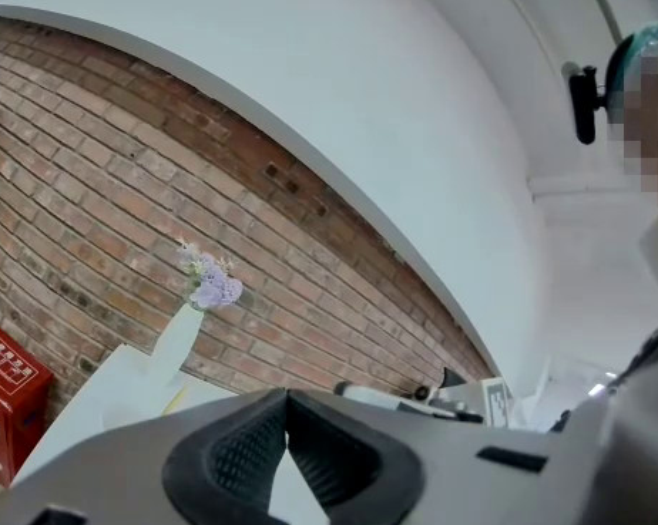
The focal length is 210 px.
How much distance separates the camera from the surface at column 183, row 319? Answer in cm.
37.4 centimetres
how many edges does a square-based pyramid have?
A square-based pyramid has eight edges.
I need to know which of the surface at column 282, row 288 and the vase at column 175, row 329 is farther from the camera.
The surface at column 282, row 288
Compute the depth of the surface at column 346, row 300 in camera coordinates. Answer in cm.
74.4 centimetres
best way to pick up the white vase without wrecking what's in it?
Grip the body gently, keep it upright.
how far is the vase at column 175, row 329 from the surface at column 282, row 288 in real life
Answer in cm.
32.2 centimetres
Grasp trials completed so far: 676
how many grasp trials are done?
676 trials
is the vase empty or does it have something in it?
It has flowers in it.
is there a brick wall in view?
Yes, a brick wall fills much of the background.
